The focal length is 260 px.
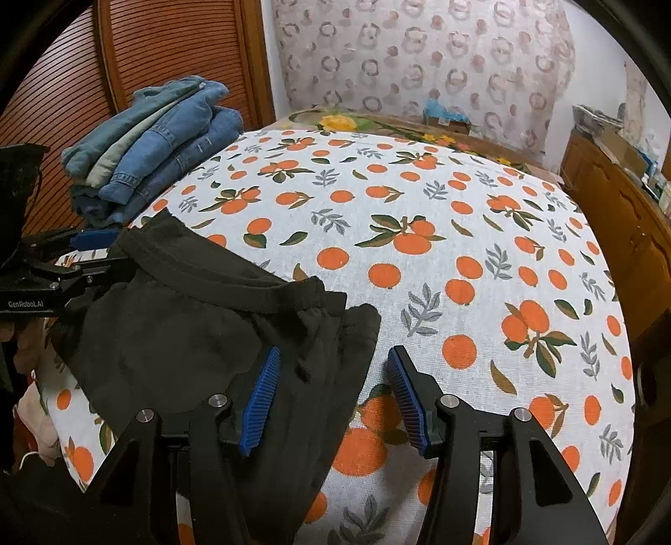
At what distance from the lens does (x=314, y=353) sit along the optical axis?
118mm

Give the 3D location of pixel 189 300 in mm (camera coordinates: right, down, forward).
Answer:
(-88, 8, 144)

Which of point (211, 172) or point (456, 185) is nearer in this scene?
point (456, 185)

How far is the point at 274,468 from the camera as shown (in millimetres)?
86

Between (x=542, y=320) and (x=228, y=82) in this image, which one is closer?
(x=542, y=320)

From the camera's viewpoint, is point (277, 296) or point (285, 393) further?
point (277, 296)

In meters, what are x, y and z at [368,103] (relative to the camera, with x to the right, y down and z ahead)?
(0.273, -1.405, 1.622)

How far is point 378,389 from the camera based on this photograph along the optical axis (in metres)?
0.121

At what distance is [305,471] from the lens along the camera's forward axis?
8.8cm

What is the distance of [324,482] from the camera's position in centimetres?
9.4

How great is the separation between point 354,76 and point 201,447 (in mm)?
2171

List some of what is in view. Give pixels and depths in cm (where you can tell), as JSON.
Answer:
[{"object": "wooden wardrobe", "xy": [147, 50]}, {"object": "bedspread", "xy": [461, 235], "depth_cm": 18.5}]

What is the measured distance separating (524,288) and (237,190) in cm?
27.1

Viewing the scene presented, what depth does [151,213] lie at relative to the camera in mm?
239

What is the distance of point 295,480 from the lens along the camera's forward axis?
0.276 ft

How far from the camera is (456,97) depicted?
132.5cm

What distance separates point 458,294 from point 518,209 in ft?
0.495

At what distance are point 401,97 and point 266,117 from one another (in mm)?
1009
